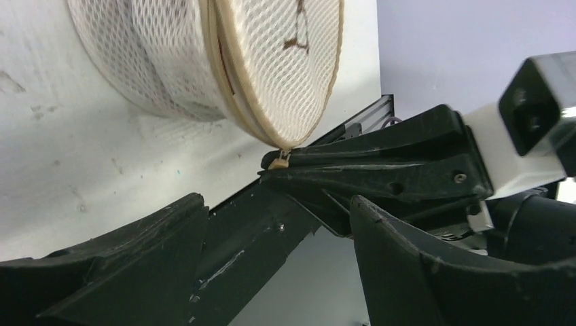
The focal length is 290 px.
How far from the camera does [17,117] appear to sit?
0.173 metres

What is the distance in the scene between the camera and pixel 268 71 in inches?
5.57

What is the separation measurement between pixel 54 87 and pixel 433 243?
0.229 metres

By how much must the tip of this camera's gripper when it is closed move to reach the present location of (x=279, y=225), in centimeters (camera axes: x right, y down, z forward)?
(-0.4, 6.2, 24.5)

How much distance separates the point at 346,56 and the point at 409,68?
234 mm

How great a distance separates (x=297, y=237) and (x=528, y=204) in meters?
0.288

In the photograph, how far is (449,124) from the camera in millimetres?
174

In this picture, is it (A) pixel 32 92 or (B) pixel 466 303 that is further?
(A) pixel 32 92

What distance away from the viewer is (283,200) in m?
0.399

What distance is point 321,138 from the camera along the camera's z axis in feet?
1.539

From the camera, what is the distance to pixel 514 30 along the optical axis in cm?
53.9

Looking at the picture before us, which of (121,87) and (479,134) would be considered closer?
(479,134)

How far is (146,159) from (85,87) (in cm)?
6.7

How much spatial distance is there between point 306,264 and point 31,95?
400 millimetres

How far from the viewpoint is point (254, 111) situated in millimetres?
141

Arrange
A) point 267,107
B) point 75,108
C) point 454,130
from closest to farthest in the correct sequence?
point 267,107 < point 454,130 < point 75,108

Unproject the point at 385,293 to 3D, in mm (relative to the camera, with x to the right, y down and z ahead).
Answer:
(32, 41, 94)

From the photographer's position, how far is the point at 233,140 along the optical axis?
12.49 inches

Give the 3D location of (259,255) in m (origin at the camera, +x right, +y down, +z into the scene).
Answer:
(-0.034, 0.110, 0.365)

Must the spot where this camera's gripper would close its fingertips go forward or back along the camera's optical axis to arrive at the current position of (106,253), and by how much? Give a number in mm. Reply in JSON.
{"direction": "back", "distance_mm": 76}

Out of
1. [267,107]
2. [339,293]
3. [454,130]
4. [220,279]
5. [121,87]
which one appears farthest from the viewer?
[339,293]

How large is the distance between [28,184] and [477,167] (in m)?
0.270

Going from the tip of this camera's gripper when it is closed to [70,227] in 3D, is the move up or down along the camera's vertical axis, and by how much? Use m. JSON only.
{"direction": "down", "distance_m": 0.025}

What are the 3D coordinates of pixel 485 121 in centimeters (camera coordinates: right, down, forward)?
(12.3, -2.8, 17.9)

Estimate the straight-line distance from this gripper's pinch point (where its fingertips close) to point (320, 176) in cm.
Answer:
4.0

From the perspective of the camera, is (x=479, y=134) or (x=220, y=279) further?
(x=220, y=279)

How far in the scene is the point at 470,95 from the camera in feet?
2.040
